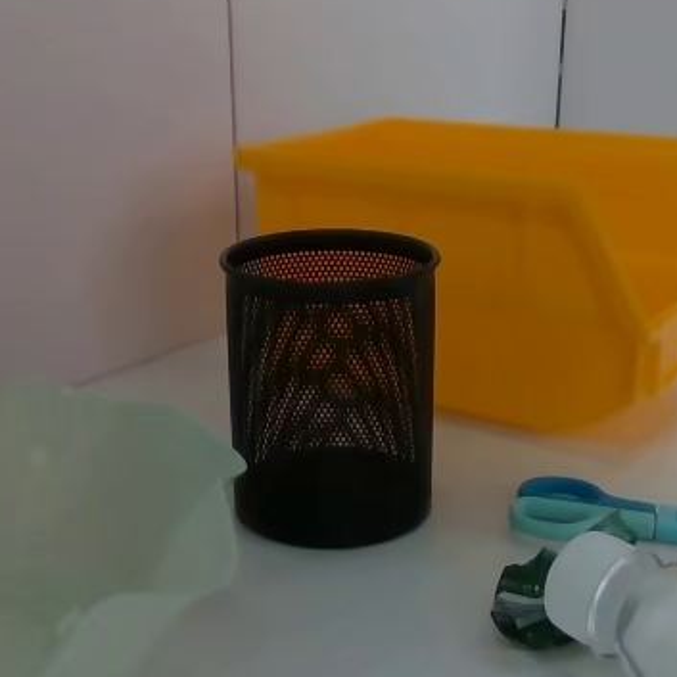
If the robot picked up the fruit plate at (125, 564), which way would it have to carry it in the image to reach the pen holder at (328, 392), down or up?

up

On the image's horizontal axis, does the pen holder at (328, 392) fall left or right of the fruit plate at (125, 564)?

right

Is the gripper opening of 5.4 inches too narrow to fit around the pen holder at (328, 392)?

no

